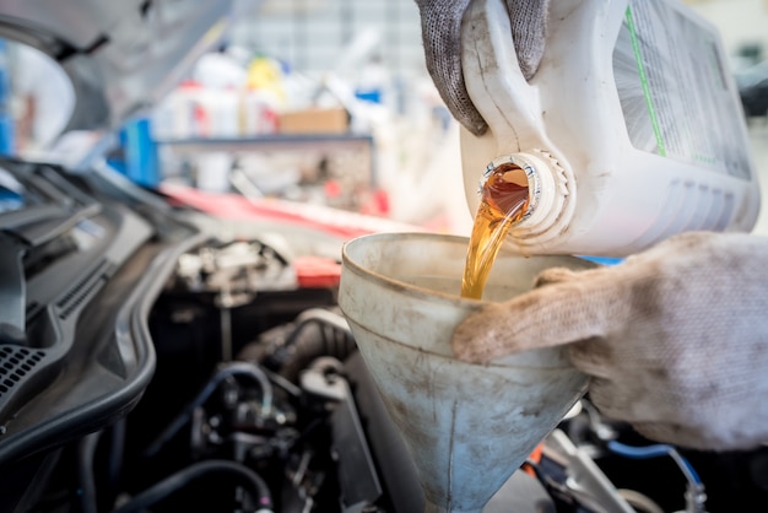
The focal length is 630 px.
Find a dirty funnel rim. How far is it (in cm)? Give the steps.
Pixel: (400, 282)
Edge pixels: (342, 244), (488, 301)
Span in the image = sqrt((488 - 342)^2 + (301 - 244)^2) = 157 px
True span ≈ 10.8 cm
Distance from the camera = focal length * true span / span in the image = 630 * 10.8 / 157 = 43.3 cm
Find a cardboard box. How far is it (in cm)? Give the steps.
Pixel: (314, 122)
Edge pixels: (277, 123), (349, 120)
Span in the image = sqrt((349 - 277)^2 + (123 - 120)^2) = 72 px
True span ≈ 28.1 cm
Distance from the camera = focal length * true span / span in the image = 630 * 28.1 / 72 = 245.9 cm
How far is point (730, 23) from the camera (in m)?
2.564
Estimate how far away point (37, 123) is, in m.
2.570
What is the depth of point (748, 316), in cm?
40.8
